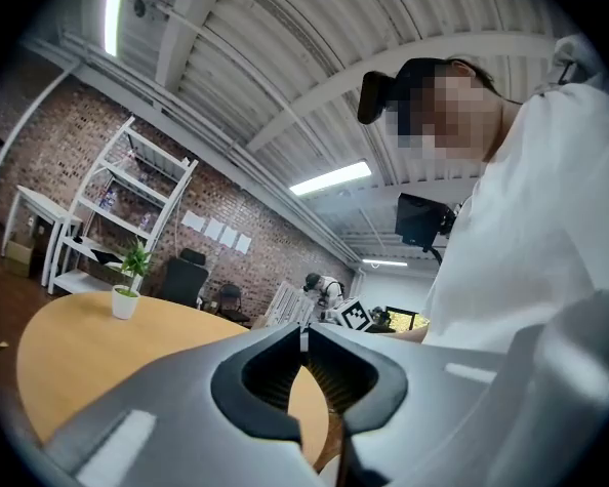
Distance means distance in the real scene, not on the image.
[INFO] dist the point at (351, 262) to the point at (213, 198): 13.9 feet
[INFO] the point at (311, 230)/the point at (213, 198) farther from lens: the point at (311, 230)
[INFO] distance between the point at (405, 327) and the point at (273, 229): 13.8 feet
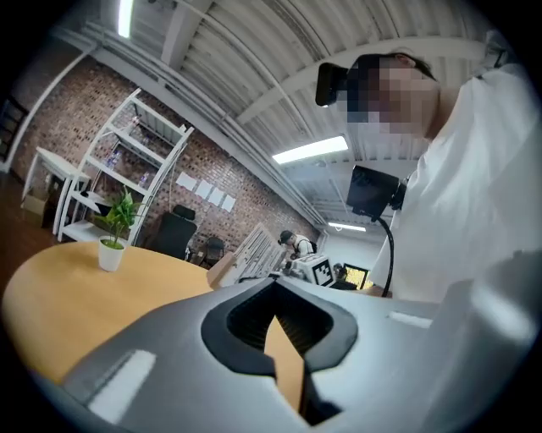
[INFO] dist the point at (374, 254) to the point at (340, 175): 10.1 feet
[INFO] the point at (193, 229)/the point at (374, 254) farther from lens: the point at (374, 254)
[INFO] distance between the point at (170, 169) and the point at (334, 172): 9.7 feet
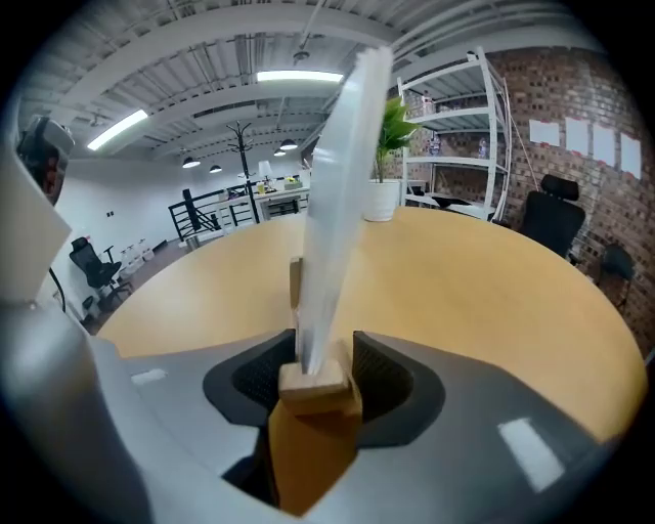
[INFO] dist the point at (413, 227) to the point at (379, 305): 0.9 feet
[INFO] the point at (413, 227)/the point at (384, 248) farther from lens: the point at (413, 227)
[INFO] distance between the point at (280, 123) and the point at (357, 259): 17.5 feet
